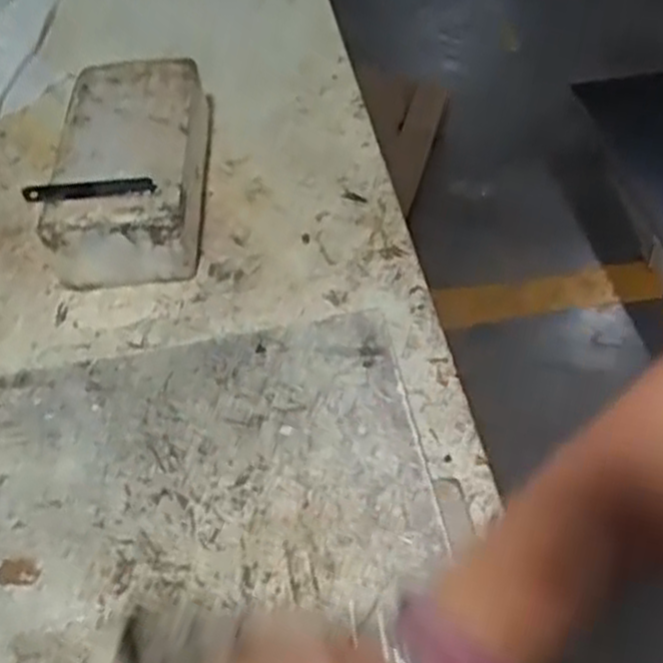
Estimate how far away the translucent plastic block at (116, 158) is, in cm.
63.3
